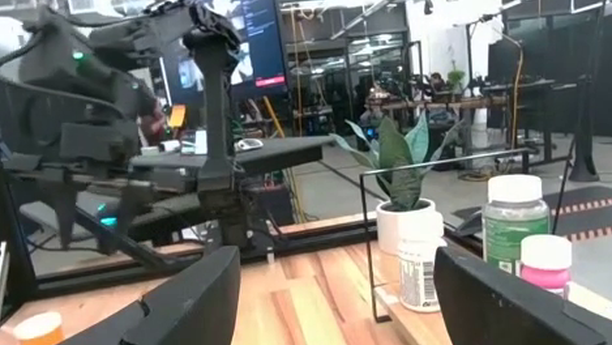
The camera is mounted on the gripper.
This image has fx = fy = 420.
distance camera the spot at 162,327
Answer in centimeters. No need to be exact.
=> Around 6 cm.
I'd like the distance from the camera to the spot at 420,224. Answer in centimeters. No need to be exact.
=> I'd estimate 67 cm.
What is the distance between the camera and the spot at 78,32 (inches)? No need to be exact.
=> It's roughly 17 in from the lens.
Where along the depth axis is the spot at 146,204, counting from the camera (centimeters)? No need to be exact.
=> Somewhere near 49 cm.
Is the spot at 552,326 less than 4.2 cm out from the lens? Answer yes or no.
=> No.
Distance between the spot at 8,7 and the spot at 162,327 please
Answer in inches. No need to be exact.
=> About 224 in apart.
